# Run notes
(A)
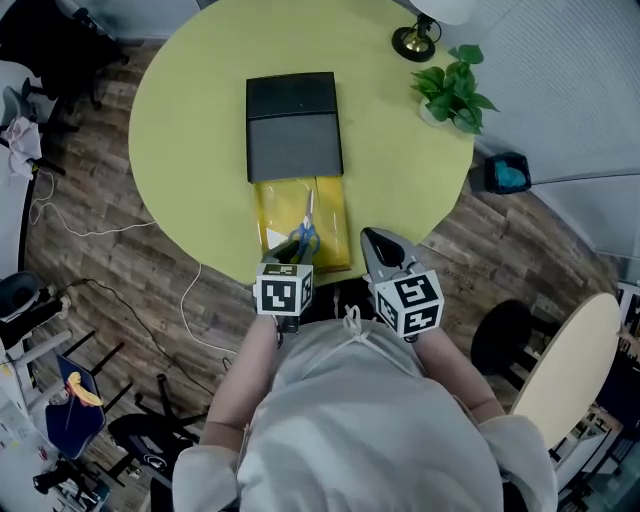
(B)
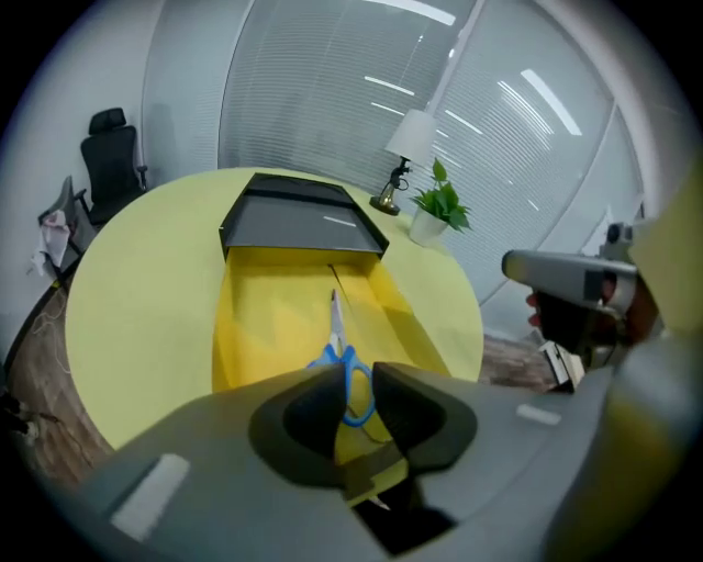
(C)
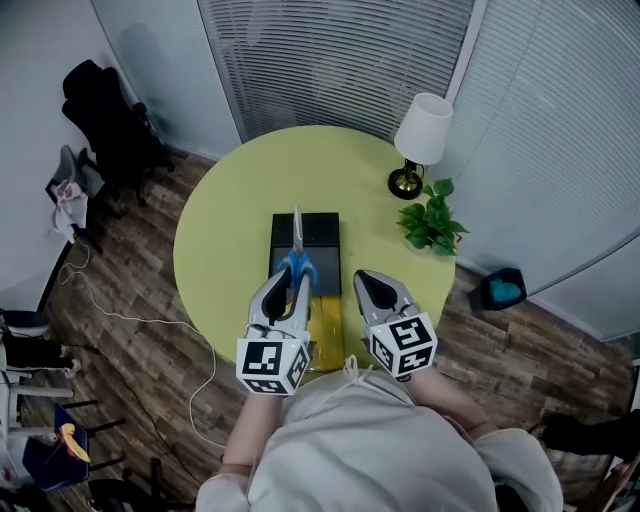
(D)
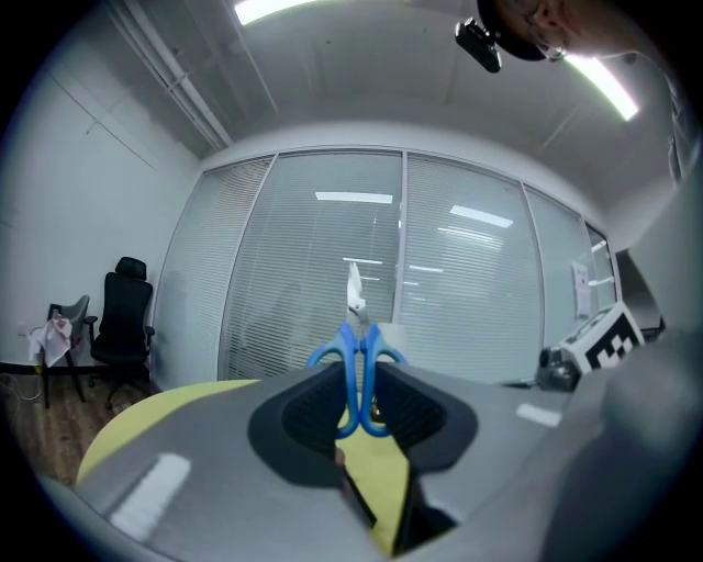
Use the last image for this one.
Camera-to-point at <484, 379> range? About 73.9 cm
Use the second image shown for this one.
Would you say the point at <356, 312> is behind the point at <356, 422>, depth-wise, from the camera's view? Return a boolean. True
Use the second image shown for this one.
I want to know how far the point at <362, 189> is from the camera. About 81.3 cm
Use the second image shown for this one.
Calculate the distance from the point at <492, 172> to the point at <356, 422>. About 112.1 cm
